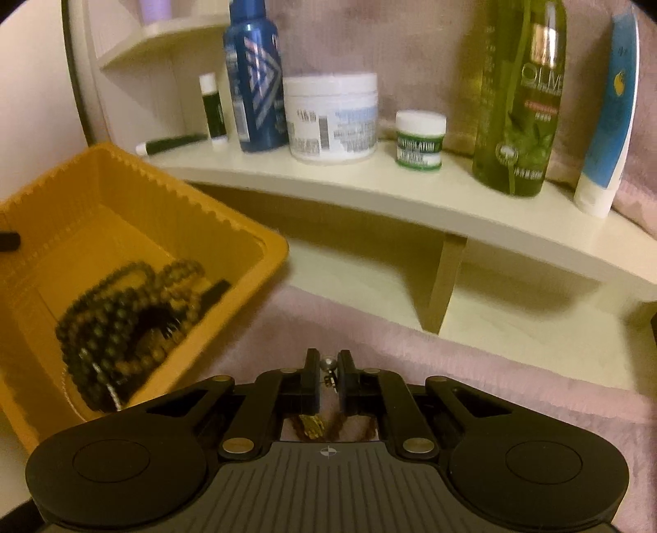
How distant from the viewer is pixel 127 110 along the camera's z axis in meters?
0.210

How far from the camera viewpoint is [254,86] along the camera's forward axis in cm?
14.2

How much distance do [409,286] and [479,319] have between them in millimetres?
58

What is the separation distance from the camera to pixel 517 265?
17.9cm

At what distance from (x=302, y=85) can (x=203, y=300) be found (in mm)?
147

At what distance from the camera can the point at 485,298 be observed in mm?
184

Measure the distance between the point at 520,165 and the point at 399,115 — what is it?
0.224ft

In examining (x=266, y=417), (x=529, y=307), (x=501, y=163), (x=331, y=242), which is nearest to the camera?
(x=266, y=417)

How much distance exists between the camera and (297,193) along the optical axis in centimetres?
14.1

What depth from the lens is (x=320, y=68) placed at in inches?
5.74

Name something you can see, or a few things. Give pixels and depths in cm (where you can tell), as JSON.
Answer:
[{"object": "orange tray", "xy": [263, 245], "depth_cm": 15.8}, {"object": "brown bracelet", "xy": [329, 429]}, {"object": "pink cloth", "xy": [513, 390], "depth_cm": 12.8}]

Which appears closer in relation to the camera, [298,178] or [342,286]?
[298,178]

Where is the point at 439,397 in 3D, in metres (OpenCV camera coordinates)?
(0.035, 0.039, 0.074)

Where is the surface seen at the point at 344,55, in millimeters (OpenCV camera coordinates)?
(11, -137, 135)

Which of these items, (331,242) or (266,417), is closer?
(266,417)

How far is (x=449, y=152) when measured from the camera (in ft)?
0.512

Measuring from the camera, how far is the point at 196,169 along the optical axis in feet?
0.540

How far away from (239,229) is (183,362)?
0.085m
